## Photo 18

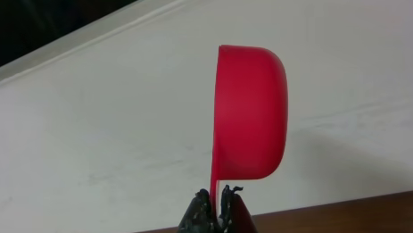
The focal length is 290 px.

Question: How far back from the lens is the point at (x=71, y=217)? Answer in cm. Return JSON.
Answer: {"result_cm": 60}

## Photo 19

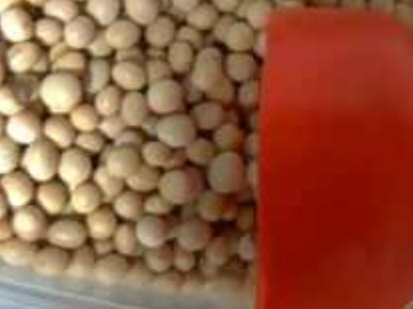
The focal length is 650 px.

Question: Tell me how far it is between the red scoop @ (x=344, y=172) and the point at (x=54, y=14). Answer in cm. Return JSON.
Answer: {"result_cm": 7}

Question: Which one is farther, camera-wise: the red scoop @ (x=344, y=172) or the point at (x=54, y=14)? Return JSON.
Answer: {"result": "point at (x=54, y=14)"}

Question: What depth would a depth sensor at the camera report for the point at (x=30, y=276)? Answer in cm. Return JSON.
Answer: {"result_cm": 12}

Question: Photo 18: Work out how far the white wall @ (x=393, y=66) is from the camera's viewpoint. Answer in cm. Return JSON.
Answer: {"result_cm": 34}

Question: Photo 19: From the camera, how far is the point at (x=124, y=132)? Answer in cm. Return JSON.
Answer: {"result_cm": 13}

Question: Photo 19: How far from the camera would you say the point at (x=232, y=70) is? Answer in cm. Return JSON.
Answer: {"result_cm": 14}

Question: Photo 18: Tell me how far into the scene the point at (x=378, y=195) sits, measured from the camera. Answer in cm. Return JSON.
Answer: {"result_cm": 42}

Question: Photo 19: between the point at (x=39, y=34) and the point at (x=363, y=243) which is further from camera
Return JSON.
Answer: {"result": "point at (x=39, y=34)"}

